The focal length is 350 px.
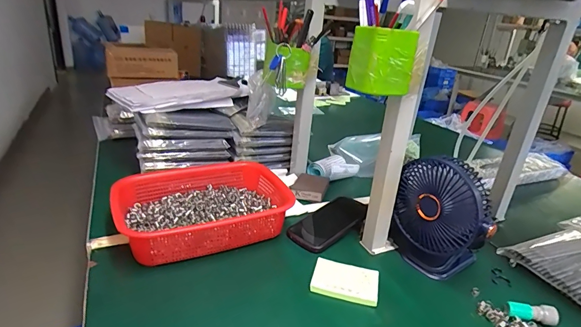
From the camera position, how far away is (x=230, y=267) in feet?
1.811

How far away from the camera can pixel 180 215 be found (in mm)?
590

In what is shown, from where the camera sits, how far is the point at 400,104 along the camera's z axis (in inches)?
20.28

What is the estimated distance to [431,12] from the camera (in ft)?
1.518

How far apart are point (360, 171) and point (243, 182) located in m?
0.347

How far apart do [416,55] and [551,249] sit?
0.465 meters

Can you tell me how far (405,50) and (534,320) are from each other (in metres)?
0.414

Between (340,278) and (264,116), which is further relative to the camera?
(264,116)

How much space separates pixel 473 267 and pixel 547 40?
1.407ft

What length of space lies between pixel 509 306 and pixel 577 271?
19.2 centimetres

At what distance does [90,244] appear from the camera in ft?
1.880

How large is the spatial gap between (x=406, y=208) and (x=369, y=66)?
25.4cm

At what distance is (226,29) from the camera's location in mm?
1857

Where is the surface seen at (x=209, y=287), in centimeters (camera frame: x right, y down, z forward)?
(-11.7, 18.0, 51.1)

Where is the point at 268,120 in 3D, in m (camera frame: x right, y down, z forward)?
(-0.056, -0.106, 0.876)

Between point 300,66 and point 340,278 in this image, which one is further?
point 300,66

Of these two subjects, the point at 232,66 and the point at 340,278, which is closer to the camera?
the point at 340,278

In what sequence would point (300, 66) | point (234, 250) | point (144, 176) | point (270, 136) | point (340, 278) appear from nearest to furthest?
point (340, 278), point (234, 250), point (144, 176), point (300, 66), point (270, 136)

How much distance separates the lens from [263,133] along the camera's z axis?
0.824 metres

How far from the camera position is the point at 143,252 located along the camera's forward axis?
1.707 feet

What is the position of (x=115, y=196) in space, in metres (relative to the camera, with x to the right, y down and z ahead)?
(-0.296, 0.056, 0.598)

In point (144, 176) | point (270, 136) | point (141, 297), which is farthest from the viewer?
point (270, 136)

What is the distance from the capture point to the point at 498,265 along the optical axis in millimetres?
618
